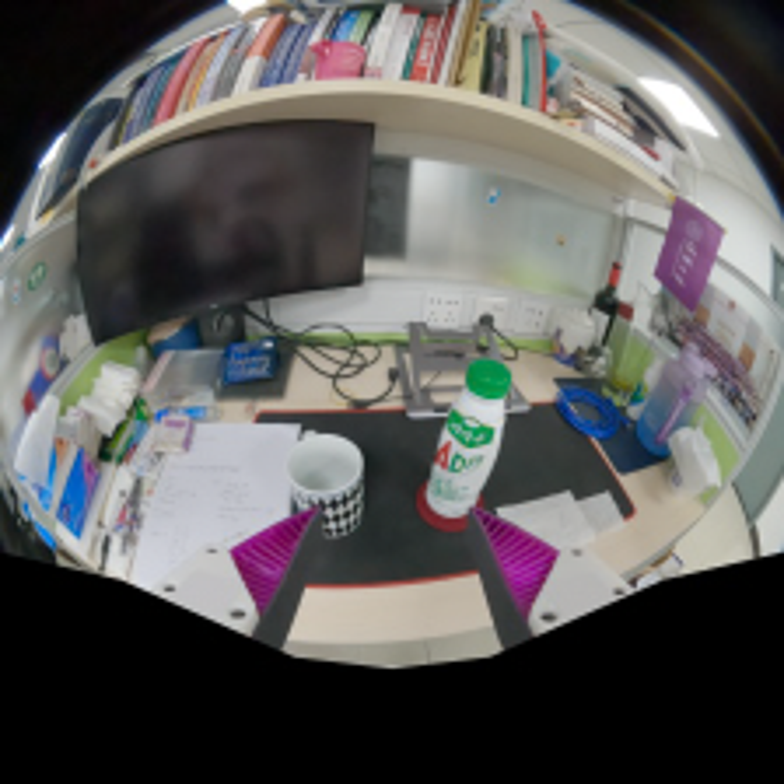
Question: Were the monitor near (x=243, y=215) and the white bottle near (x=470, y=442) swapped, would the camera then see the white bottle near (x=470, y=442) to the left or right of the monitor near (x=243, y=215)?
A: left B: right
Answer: A

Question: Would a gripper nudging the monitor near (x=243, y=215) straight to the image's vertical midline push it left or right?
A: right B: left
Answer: A

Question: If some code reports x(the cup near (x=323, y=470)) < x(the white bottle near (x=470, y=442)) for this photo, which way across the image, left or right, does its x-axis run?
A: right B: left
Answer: A

